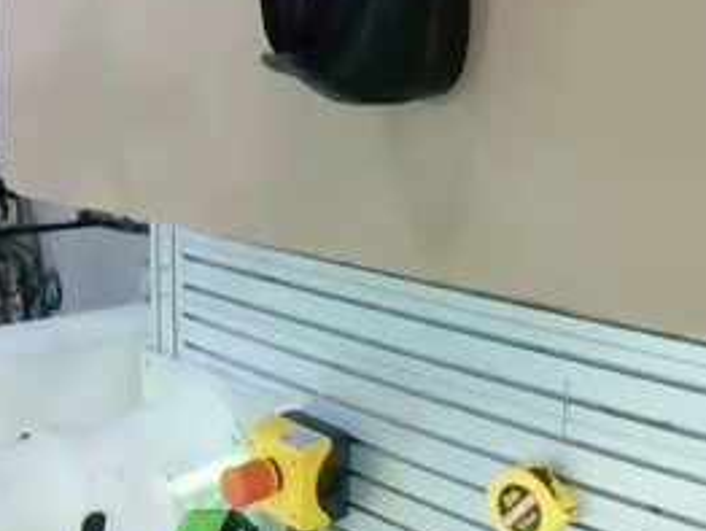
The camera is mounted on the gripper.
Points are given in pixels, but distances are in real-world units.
The distance separating pixel (4, 39) and pixel (561, 111) is roughly 66.2 centimeters.
The photo places pixel (270, 300) at a depth of 87.9 centimeters.
The camera sees pixel (211, 111) at a depth of 67.4 centimeters.
Out of pixel (394, 343) and pixel (561, 111), the one further from the camera is pixel (394, 343).
Judging by eye, pixel (470, 28) is 49.8 centimeters from the camera.
The estimated depth of pixel (4, 39) from the camera is 92.4 centimeters.
The photo places pixel (397, 367) at a depth of 77.1 centimeters.
